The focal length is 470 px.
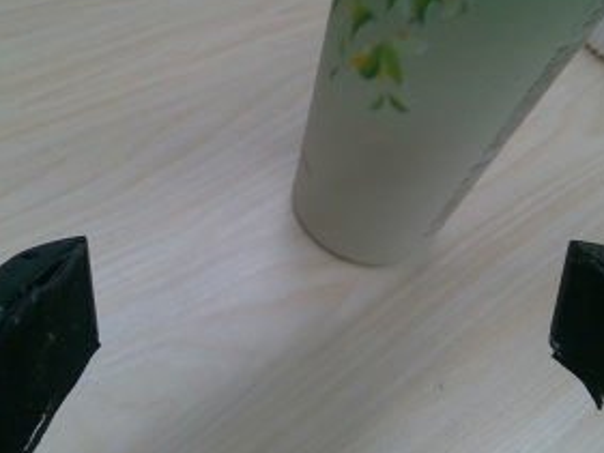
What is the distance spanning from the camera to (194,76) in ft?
0.942

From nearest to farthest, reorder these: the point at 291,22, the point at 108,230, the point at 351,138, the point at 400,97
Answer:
the point at 400,97 → the point at 351,138 → the point at 108,230 → the point at 291,22

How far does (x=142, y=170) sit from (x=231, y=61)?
100 millimetres

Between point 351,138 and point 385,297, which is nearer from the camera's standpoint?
point 351,138

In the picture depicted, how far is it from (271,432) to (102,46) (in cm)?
25.1

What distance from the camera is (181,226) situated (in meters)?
0.232

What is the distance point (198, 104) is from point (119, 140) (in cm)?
5.2

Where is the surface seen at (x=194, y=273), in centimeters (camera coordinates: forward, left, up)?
(22.0, 5.1, -2.2)

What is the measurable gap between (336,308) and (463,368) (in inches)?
2.47

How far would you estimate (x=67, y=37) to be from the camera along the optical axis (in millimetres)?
291

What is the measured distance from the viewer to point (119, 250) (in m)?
0.220

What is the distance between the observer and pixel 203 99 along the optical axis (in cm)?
27.7

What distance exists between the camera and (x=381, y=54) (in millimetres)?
144

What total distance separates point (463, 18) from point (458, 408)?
0.157m

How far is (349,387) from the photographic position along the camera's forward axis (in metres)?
0.202

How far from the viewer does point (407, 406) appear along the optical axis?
201mm

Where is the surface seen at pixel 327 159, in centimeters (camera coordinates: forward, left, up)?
(19.4, -1.0, 2.7)

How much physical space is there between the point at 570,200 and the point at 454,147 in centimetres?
14.9

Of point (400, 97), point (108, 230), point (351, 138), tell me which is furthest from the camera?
point (108, 230)

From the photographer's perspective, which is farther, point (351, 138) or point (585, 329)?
point (351, 138)

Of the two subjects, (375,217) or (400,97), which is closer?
(400,97)

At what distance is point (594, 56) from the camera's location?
350 mm

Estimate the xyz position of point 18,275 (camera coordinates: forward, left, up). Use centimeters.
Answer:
(7.1, 4.5, -0.8)
